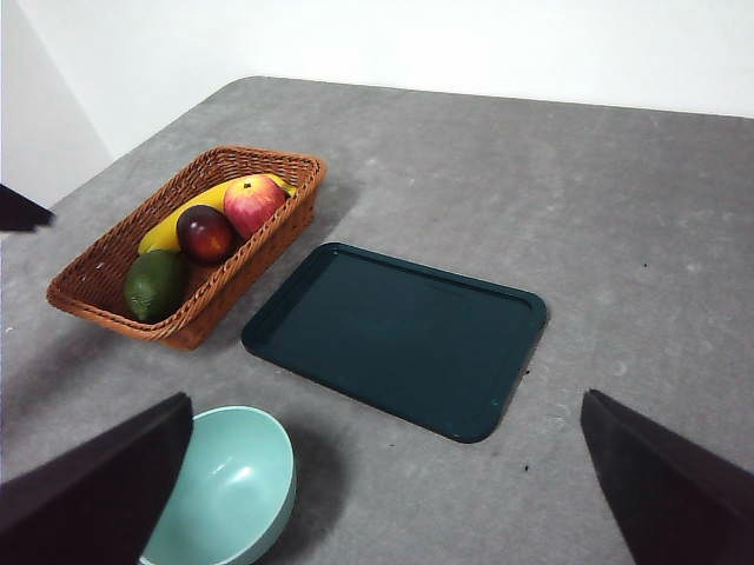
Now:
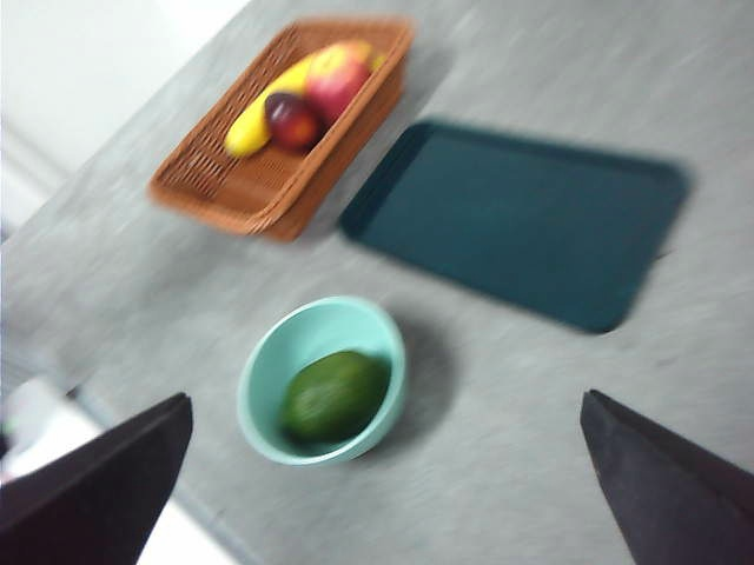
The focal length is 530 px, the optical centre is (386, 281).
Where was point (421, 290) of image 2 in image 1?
[317, 399]
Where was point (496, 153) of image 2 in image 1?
[391, 277]
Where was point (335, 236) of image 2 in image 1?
[236, 346]
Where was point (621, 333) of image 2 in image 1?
[491, 442]
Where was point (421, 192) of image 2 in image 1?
[322, 307]
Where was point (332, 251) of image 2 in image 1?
[232, 361]
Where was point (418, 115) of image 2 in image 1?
[326, 238]
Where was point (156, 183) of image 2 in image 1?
[56, 286]
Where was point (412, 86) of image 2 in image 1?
[323, 212]
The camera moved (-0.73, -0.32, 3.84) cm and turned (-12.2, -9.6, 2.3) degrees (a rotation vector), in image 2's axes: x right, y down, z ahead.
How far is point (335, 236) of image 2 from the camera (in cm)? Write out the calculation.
Match in image 1: (236, 346)
Lens distortion: small
Corrected for the turn = (236, 346) rotated by (12.2, 9.6, -2.3) degrees = (329, 236)
Disparity in x = 329 − 335 = -6 px, too small to triangulate
Estimated depth ≈ 50.0 cm
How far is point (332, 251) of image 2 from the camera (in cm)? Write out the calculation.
Match in image 1: (232, 361)
Lens distortion: small
Corrected for the turn = (232, 361) rotated by (12.2, 9.6, -2.3) degrees = (327, 251)
Disparity in x = 327 − 332 = -5 px, too small to triangulate
Estimated depth ≈ 49.1 cm
